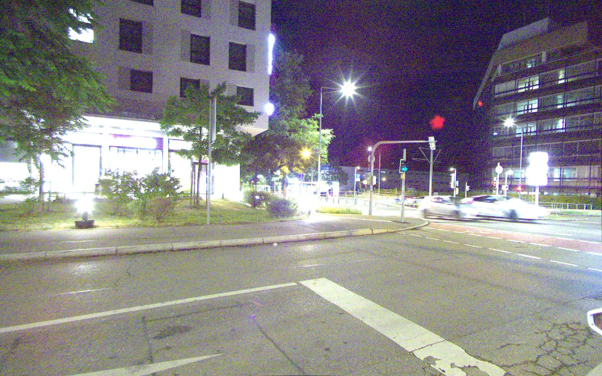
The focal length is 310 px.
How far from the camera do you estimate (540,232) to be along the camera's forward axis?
11.7m

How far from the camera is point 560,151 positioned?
4916cm

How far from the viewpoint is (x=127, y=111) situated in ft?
52.7

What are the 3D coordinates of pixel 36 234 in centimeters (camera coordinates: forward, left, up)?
(677, 586, -93)

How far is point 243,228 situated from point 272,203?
11.4 feet

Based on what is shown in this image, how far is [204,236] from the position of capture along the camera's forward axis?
763 cm

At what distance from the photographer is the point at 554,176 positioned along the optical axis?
186 ft

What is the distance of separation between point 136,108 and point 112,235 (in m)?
14.2

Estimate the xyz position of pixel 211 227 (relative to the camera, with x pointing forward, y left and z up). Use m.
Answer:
(8.79, 2.62, -1.02)

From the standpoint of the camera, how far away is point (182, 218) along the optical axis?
32.6 ft

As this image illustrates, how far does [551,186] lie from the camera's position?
50.8m

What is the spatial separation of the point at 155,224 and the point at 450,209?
16333 mm

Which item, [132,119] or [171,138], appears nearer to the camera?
[132,119]

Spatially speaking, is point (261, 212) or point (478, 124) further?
point (478, 124)

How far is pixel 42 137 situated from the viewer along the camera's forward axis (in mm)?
10267

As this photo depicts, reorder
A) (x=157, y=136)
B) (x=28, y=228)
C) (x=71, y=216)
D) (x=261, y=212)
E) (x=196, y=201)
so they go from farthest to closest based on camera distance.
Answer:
(x=157, y=136) → (x=196, y=201) → (x=261, y=212) → (x=71, y=216) → (x=28, y=228)

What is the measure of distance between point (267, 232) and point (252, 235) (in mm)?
598

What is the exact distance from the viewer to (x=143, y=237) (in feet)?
23.3

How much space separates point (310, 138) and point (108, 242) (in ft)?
80.7

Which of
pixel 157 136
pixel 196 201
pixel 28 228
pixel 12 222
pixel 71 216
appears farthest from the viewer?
pixel 157 136

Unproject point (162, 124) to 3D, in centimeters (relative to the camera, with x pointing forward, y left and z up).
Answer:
(1436, 655, 295)

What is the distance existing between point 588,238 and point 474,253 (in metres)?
6.25

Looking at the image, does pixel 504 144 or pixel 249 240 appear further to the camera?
pixel 504 144
